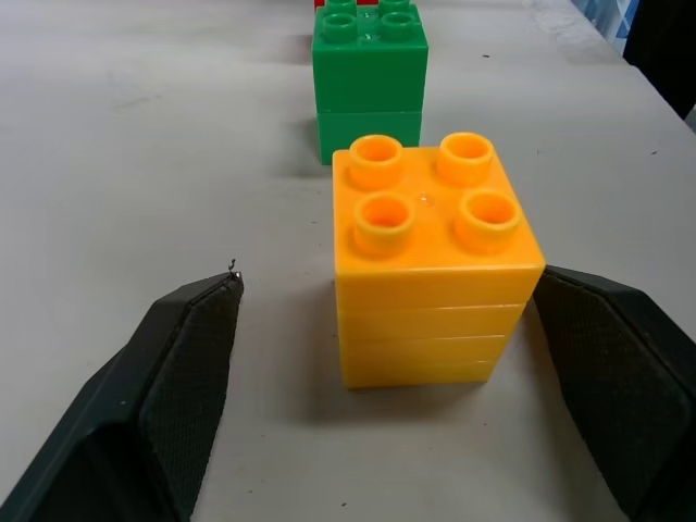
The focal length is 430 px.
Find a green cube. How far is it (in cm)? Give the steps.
Location: (368, 48)
Opposite edges: (313, 57), (426, 57)
Size in the image = 426 - 313 = 113 px
Physical size ~ 3.0 cm
Depth = focal length * physical size / size in the image = 430 * 3.0 / 113 = 11.4 cm
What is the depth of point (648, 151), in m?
0.143
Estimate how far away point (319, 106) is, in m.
0.123
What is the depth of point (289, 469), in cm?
8.1
